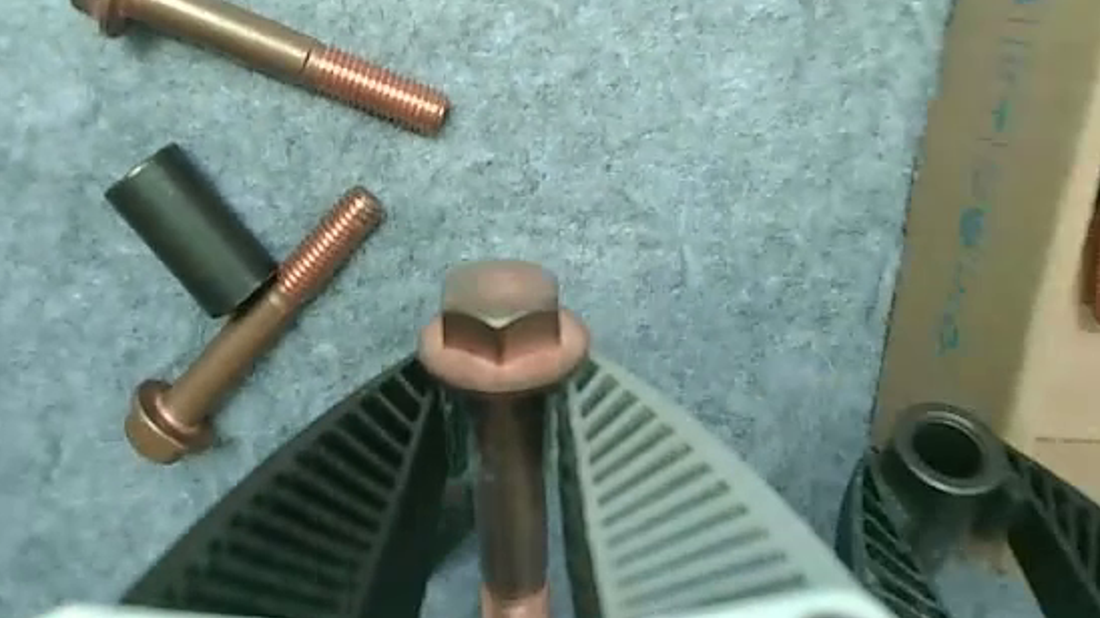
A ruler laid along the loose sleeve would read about 3.4 cm.
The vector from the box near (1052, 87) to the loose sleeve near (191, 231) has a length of 16.2 cm.
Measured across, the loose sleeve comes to 1.7 cm.
